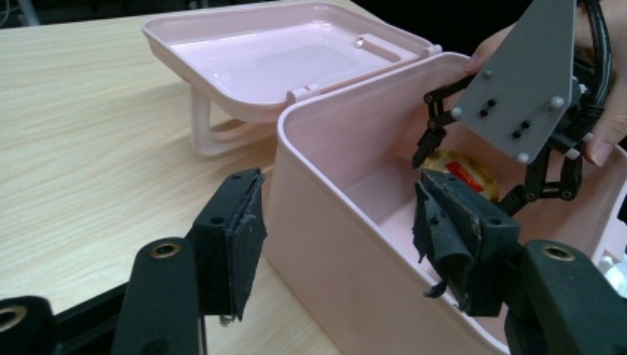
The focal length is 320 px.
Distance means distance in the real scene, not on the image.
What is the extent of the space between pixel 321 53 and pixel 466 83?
0.456 feet

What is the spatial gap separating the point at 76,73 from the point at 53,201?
174 millimetres

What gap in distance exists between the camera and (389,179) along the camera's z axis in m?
0.34

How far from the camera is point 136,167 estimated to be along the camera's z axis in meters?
0.28

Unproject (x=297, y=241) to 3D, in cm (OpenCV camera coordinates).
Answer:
(-0.9, 3.8, 19.1)

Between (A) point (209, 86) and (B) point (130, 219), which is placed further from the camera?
(B) point (130, 219)

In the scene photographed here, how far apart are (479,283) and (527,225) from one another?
256mm

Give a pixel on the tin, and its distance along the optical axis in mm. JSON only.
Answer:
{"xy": [460, 163], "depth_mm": 289}

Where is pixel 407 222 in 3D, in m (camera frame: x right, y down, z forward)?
(0.090, 0.043, 0.307)

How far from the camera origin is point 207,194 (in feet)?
0.92

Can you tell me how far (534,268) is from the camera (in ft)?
0.21

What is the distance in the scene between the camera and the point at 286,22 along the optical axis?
1.117 feet

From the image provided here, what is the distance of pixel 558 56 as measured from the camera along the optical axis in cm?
15.7

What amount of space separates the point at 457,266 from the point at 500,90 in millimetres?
139

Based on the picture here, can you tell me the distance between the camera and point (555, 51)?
0.16 metres

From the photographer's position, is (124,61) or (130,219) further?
(124,61)

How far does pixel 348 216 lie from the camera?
0.14 m

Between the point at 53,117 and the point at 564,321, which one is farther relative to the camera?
the point at 53,117
